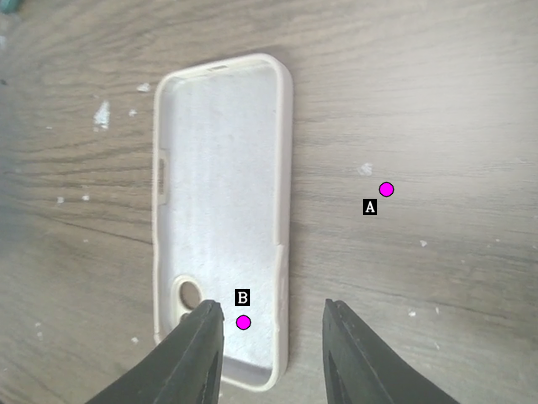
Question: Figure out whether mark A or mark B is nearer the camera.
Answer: mark A

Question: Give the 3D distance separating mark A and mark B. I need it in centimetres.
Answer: approximately 9.3 cm

